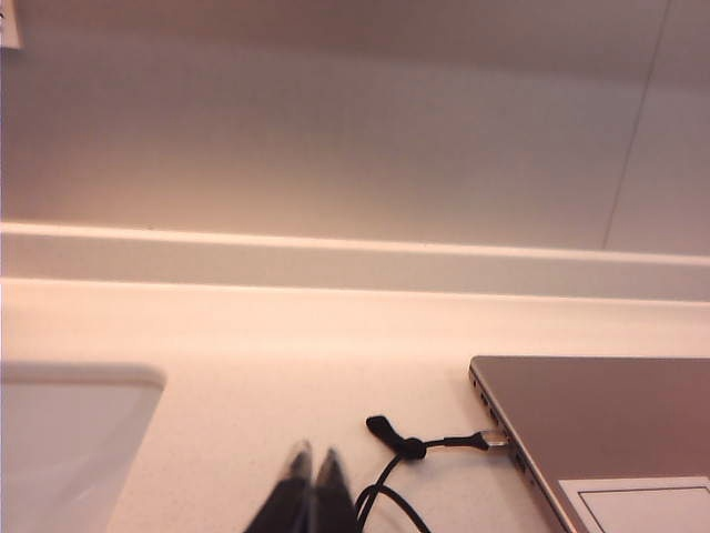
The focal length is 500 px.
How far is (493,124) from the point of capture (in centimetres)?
51.2

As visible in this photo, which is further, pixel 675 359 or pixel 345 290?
pixel 345 290

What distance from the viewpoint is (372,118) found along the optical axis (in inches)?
19.50

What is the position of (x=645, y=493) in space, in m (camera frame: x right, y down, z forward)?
(0.151, 0.122, 0.272)

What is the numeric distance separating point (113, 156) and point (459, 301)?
1.242 feet

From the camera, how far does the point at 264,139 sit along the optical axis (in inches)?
19.34

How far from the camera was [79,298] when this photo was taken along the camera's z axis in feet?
1.577

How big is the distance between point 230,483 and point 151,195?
31.9cm

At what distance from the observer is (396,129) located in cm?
50.2

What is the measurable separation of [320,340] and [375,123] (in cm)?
21.9

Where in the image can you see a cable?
(412, 449)

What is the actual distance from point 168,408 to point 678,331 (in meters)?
0.493

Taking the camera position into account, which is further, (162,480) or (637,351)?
(637,351)

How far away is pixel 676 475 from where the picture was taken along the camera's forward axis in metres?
0.287

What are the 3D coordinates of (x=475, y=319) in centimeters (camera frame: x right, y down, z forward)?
(11.3, 5.2, 51.2)

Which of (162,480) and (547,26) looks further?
(547,26)

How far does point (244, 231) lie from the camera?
0.525 meters

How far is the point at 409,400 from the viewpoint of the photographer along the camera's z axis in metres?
0.372
